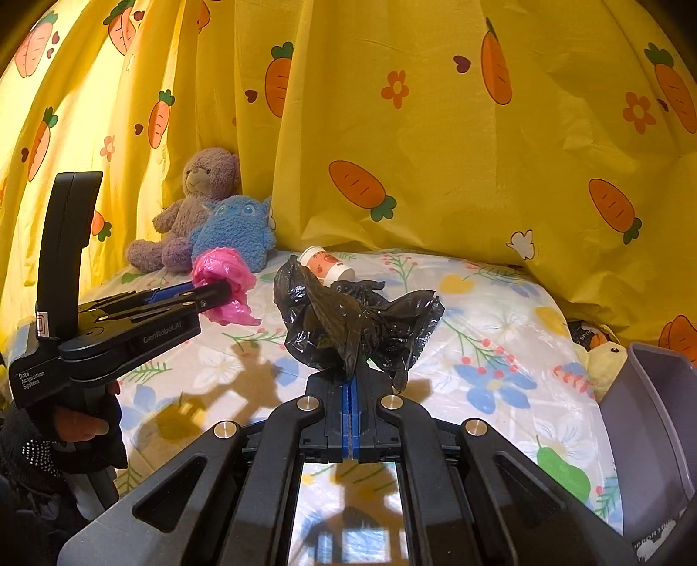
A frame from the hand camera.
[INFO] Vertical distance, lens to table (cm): 23.1
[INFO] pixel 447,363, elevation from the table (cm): 0.0
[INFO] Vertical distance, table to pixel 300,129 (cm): 27.5
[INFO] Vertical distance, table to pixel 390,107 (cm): 32.2
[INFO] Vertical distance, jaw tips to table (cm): 13.6
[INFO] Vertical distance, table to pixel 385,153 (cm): 22.2
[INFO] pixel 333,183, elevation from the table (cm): 15.7
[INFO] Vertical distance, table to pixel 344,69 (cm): 41.5
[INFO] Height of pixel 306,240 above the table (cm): 5.1
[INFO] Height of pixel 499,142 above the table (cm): 25.9
